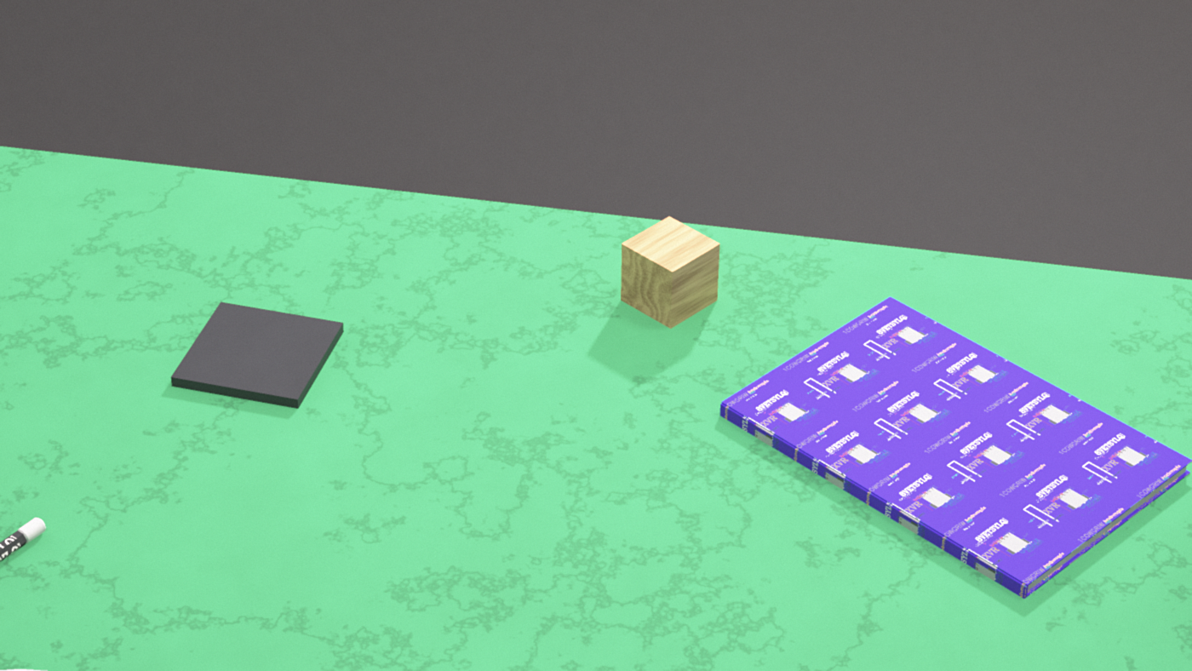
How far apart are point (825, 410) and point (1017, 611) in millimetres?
178

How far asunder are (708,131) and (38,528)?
1646 millimetres

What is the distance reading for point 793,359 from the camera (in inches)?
59.84

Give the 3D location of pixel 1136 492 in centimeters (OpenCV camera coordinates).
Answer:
(28.7, 8.3, 142.7)

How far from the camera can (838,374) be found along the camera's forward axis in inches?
59.42

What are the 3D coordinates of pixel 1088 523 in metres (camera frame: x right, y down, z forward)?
(0.258, 0.098, 1.407)

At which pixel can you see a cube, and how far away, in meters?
[669, 272], 1.537 meters

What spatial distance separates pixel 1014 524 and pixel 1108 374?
0.162 m

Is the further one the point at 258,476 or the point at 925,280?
the point at 925,280

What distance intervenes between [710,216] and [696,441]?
1363 millimetres

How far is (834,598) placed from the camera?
4.500ft

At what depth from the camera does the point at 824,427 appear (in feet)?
4.825

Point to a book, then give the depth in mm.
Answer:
(957, 444), 1459 mm

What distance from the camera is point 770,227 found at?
2.807m

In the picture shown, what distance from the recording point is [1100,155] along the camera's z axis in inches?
115.24

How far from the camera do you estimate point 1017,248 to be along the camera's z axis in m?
2.781

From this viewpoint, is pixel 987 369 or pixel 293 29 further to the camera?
pixel 293 29

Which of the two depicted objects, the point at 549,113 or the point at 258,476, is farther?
the point at 549,113

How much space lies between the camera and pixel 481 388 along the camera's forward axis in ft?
4.957
